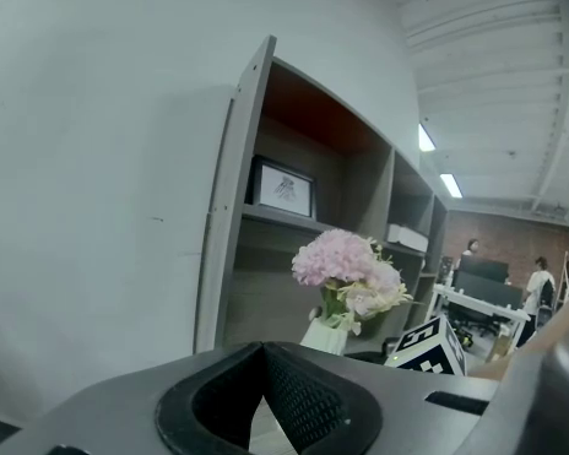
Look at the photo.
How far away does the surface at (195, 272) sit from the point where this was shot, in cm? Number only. 30.9
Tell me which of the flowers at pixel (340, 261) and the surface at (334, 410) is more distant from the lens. flowers at pixel (340, 261)
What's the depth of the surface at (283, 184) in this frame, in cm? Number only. 36.8
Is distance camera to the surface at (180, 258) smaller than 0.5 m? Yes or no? yes
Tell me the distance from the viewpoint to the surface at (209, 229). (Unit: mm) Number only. 304
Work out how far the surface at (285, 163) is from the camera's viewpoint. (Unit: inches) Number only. 15.2
